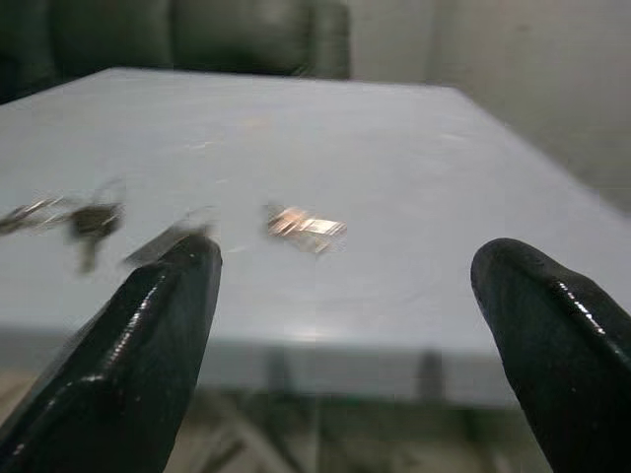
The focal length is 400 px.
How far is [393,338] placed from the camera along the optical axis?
201 millimetres

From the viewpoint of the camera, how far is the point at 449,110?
2.587 ft

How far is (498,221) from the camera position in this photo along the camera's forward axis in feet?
1.033

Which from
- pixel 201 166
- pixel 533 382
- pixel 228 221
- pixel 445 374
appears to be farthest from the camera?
pixel 201 166

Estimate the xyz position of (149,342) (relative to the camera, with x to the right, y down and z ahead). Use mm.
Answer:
(-26, 17, 63)

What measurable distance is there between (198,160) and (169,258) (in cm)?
35.7

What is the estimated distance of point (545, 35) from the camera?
81.8cm

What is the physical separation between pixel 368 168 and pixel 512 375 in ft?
1.111

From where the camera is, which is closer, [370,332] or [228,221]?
[370,332]

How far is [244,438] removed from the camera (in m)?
0.884

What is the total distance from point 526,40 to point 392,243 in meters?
0.831

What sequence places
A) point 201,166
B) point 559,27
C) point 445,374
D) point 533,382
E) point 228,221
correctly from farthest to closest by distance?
point 559,27 > point 201,166 > point 228,221 > point 445,374 > point 533,382

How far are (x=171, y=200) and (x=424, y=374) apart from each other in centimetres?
24.0

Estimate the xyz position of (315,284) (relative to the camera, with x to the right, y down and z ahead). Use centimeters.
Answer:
(0.1, 3.1, 23.9)

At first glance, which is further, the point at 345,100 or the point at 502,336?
the point at 345,100

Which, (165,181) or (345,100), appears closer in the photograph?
(165,181)

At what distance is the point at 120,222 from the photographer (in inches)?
11.61

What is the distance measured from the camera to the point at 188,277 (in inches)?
3.09

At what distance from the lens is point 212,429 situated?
35.50 inches

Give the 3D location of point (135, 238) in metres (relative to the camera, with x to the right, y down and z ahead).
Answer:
(-0.126, 0.005, 0.279)

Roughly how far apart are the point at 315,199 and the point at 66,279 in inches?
7.44

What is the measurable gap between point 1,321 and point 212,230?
5.14 inches

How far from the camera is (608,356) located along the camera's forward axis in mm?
60
